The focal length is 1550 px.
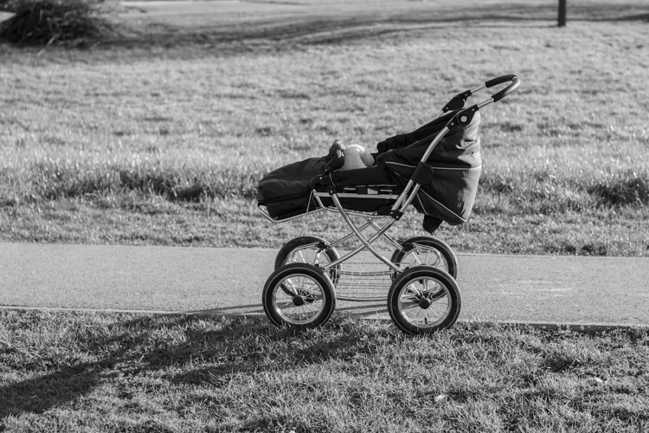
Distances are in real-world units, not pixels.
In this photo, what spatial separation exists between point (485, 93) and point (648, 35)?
517 inches

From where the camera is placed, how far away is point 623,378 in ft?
27.3

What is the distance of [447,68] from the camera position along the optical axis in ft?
113

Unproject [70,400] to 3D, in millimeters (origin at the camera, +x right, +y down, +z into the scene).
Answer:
(-1330, 961, 8117)

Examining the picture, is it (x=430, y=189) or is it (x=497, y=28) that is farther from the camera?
(x=497, y=28)

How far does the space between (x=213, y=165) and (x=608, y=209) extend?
179 inches

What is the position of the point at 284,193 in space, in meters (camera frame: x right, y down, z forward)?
(-0.24, -0.14, 9.44)

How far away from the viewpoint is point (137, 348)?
9.30 m

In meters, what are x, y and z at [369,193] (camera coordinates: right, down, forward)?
(0.28, -0.15, 9.60)

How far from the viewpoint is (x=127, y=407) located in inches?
314

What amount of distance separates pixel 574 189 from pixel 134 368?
313 inches

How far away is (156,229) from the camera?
47.0 ft

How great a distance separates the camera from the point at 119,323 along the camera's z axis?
1000 centimetres

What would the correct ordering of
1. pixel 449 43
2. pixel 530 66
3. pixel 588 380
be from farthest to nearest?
pixel 449 43 → pixel 530 66 → pixel 588 380

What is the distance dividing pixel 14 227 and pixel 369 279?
4341 millimetres

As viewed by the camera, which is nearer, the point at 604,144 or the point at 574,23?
the point at 604,144

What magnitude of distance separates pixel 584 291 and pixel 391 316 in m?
2.04

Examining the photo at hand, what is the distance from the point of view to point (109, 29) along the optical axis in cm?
4341

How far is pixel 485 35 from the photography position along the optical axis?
42687 millimetres

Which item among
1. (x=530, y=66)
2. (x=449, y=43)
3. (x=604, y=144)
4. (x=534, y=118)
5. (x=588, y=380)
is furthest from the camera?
(x=449, y=43)

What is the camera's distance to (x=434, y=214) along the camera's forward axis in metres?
9.41

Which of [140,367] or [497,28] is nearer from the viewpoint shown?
[140,367]

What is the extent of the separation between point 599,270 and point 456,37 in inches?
1215
